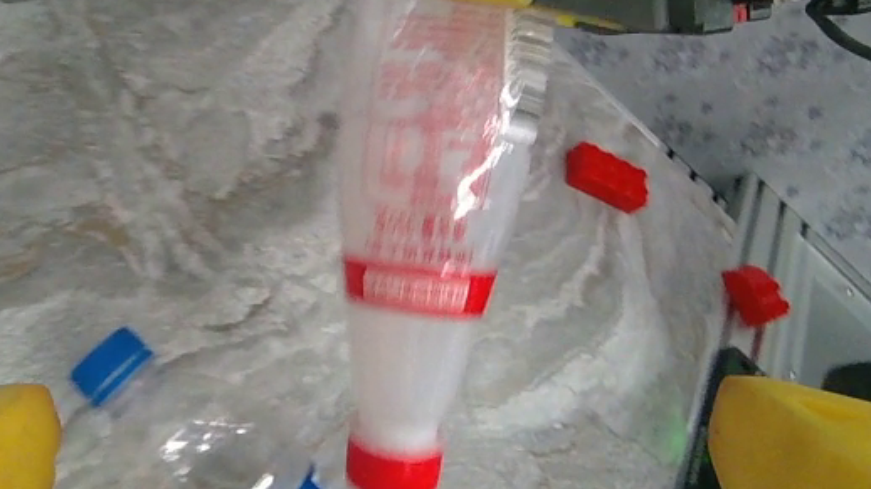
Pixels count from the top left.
Length of the red-printed label near 406,288?
(1) 0.042 m (2) 0.137 m (3) 0.076 m

1

Estimate the red-printed label near 406,288's real width, not how big it looks in the image. I need it in metres.

0.013 m

What is the Euclidean distance between the bottle near 207,488 and the red-printed label near 406,288?
(1) 0.094 m (2) 0.313 m (3) 0.171 m

3

